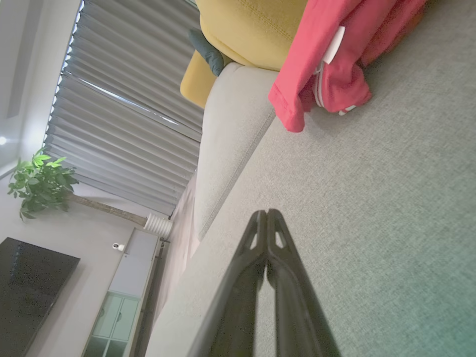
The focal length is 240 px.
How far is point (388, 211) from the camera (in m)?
0.15
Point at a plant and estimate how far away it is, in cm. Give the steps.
Location: (38, 181)
Edge pixels: (19, 198), (73, 169)
Size in the image = √((73 − 19)² + (198 − 169)²) = 61 px
Physical size ≈ 71.0 cm
Depth = focal length × physical size ÷ size in the image = 240 × 71.0 ÷ 61 = 279.3 cm
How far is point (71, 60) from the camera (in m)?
3.10
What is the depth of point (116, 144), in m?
3.70
